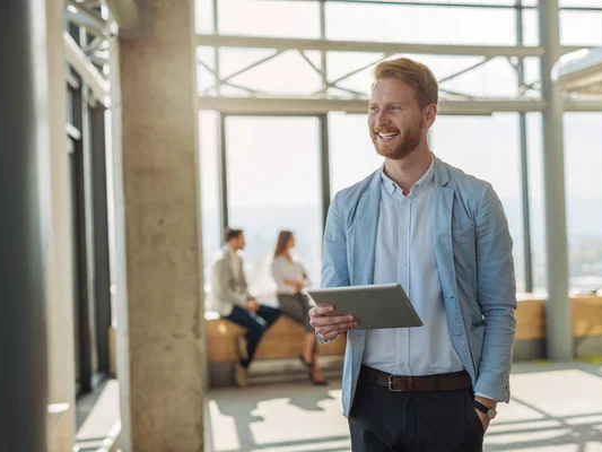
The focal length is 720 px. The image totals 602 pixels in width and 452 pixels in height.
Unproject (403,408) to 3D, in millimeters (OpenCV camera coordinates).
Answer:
(266, 473, 1882)

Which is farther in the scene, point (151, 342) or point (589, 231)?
point (589, 231)

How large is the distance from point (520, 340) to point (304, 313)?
9.13 feet

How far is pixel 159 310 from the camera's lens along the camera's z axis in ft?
15.2

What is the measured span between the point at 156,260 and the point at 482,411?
122 inches

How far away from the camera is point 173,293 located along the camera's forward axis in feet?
15.3

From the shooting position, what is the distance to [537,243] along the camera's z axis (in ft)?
30.7

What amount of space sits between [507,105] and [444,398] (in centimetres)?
757

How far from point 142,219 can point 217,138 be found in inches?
160

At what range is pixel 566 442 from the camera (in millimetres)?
5203

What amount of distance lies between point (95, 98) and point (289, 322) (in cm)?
337

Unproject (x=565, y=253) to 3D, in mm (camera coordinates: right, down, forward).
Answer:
(3211, 336, 8856)

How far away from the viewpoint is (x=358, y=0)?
8.99m

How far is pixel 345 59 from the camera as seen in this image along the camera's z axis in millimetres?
8863

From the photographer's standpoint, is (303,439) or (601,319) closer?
(303,439)

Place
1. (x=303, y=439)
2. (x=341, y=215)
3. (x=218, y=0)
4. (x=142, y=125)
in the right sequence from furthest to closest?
(x=218, y=0)
(x=303, y=439)
(x=142, y=125)
(x=341, y=215)

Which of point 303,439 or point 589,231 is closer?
point 303,439

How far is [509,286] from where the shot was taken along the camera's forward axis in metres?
1.94

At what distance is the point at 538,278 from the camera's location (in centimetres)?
945

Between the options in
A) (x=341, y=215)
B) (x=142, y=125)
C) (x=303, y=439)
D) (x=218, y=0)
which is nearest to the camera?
(x=341, y=215)

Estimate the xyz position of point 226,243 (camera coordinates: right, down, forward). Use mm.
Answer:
(-814, 191, 7889)

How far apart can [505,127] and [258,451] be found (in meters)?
5.84

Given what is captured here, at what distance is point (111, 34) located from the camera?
15.1ft
